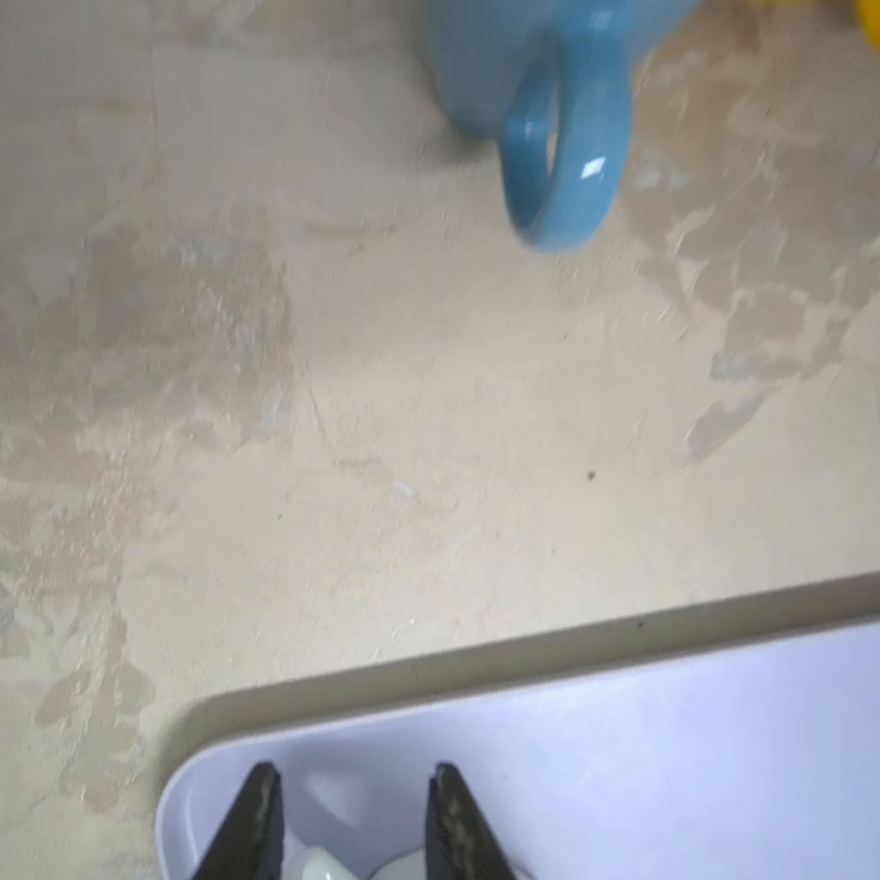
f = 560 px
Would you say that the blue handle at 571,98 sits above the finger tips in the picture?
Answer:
yes
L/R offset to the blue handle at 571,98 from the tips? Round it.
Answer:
right: 0.04 metres
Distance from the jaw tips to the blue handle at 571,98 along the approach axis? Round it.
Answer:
0.07 metres
